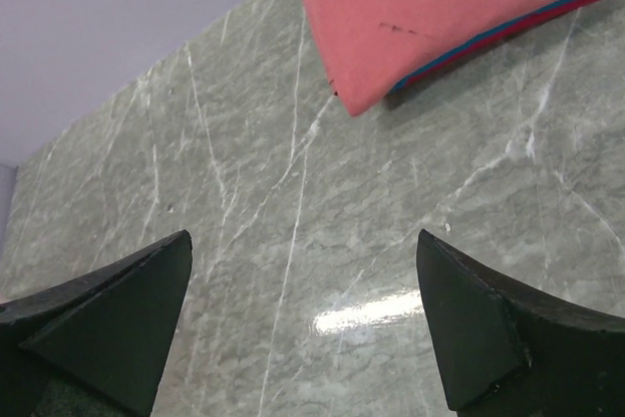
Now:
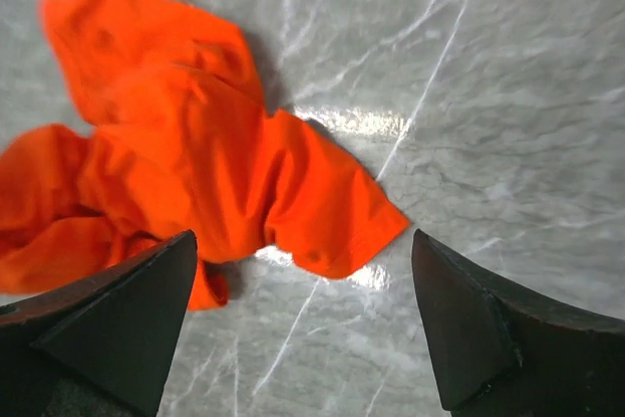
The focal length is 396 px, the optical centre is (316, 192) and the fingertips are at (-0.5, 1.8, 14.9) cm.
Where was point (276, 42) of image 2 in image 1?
[220, 211]
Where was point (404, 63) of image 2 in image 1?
[286, 194]
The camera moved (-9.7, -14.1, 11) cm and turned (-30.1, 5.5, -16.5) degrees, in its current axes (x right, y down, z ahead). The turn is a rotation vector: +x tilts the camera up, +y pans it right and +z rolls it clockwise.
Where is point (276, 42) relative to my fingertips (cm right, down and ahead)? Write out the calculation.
In image 1: (220, 211)
Lens distortion: small
Without the rotation = (220, 211) rotated by (30.1, -5.5, 16.5) degrees = (193, -55)
Shift in y = -55 − 42 = -97 px
Pixels from centre = -55 − 192 = -247 px
Depth = (focal length × move down − pixels from centre × move ahead) ÷ shift = (396 × (-14.1) − (-247) × 11) ÷ (-97) = (-5583.6 − (-2717)) ÷ (-97) = -2866.6 ÷ (-97) = 29.6 cm
Right of the camera = (x − centre x) × depth ÷ focal length = (276 − 316) × 29.6 ÷ 396 = -3.0 cm
Down from the camera = (y − centre y) × depth ÷ focal length = (42 − 192) × 29.6 ÷ 396 = -11.2 cm
From the fingertips = (right, down, depth) − fingertips = (-3.0, -11.2, 29.6) − (-0.5, 1.8, 14.9) = (-2.5, -13.0, 14.7) cm
Between the fingers? no
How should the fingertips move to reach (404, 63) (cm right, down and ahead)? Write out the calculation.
In image 1: (286, 194)
Lens distortion: small
Without the rotation = (286, 194) rotated by (30.1, -5.5, 16.5) degrees = (274, -50)
Shift in x = 274 − 404 = -130 px
Pixels from centre = 274 − 316 = -42 px
Depth = (focal length × move right − pixels from centre × move ahead) ÷ shift = (396 × (-9.7) − (-42) × 11) ÷ (-130) = (-3841.2 − (-462)) ÷ (-130) = -3379.2 ÷ (-130) = 26.0 cm
Right of the camera = (x − centre x) × depth ÷ focal length = (404 − 316) × 26.0 ÷ 396 = 5.8 cm
Down from the camera = (y − centre y) × depth ÷ focal length = (63 − 192) × 26.0 ÷ 396 = -8.5 cm
From the fingertips = (right, down, depth) − fingertips = (5.8, -8.5, 26.0) − (-0.5, 1.8, 14.9) = (6.3, -10.3, 11.1) cm
Between the fingers? no
